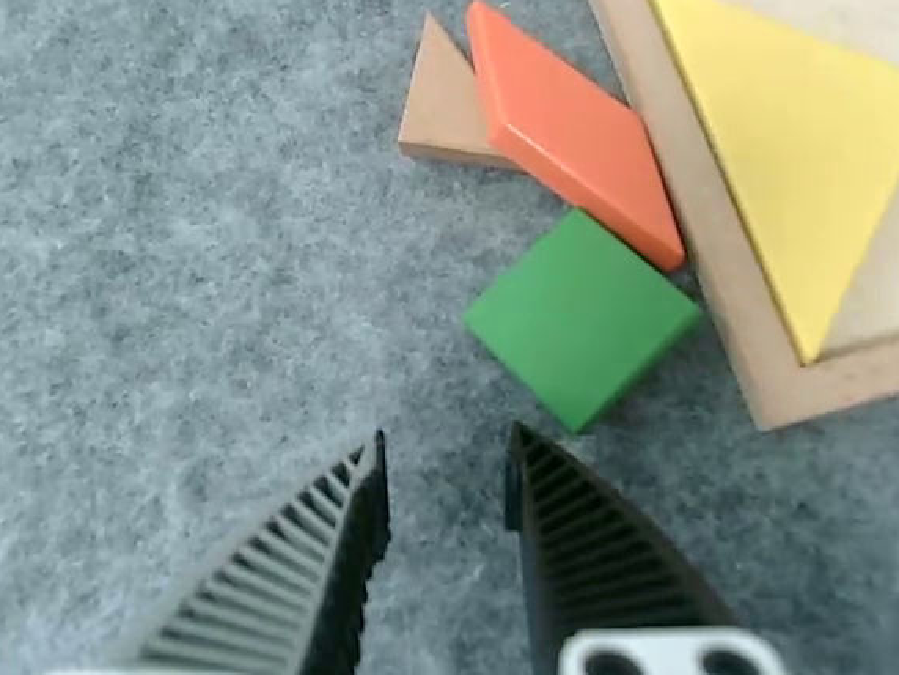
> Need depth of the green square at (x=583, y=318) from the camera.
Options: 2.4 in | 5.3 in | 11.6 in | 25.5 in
5.3 in
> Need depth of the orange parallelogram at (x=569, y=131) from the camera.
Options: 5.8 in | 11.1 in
5.8 in
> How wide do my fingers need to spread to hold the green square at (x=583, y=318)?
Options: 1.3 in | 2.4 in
1.3 in
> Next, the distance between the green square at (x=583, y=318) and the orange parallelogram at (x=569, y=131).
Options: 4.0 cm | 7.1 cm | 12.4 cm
4.0 cm
